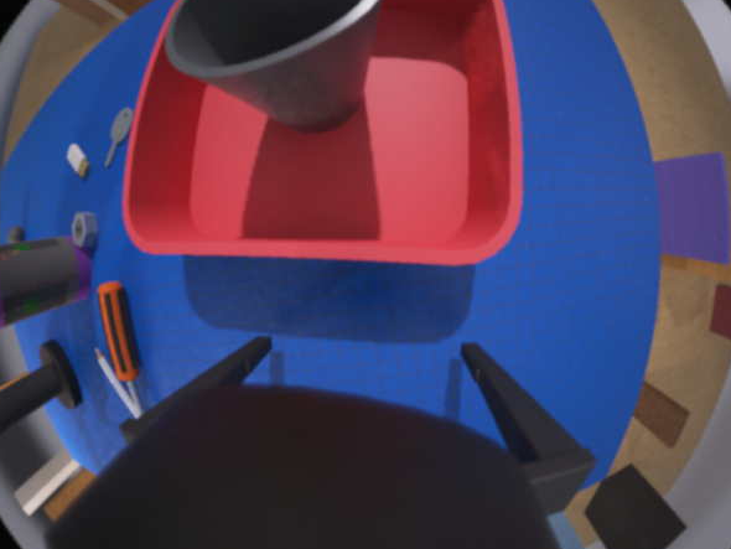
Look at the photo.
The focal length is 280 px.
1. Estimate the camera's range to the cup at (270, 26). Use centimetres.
8.4
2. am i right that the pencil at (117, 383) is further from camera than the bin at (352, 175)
yes
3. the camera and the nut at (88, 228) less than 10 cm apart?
no
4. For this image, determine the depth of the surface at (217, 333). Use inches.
6.0
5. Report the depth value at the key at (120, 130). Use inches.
5.2
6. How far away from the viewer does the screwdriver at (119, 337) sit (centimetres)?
14.2
